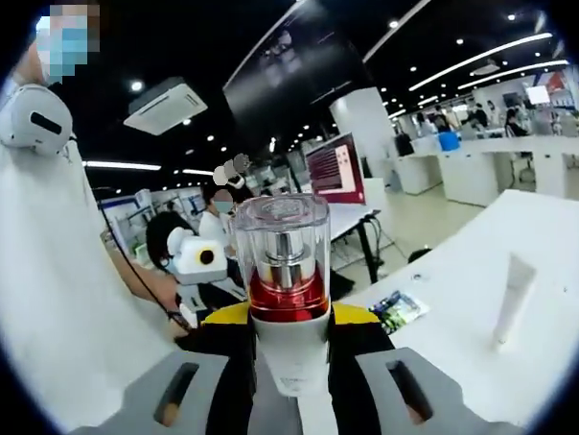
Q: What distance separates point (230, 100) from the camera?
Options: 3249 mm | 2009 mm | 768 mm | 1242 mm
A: 768 mm
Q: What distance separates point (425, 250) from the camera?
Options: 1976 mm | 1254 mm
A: 1254 mm
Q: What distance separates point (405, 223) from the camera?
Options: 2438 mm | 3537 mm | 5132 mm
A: 2438 mm
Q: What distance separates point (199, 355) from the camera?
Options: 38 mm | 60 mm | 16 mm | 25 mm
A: 60 mm
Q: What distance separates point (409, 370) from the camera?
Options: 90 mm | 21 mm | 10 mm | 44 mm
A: 44 mm
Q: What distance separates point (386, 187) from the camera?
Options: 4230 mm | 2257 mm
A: 4230 mm
